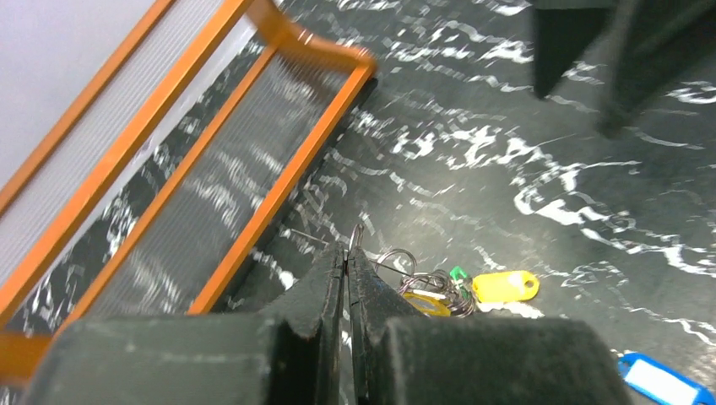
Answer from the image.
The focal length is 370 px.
The true width of the yellow key tag at pixel (511, 286) is 0.022 meters.
The length of the yellow key tag at pixel (511, 286) is about 0.047 meters.
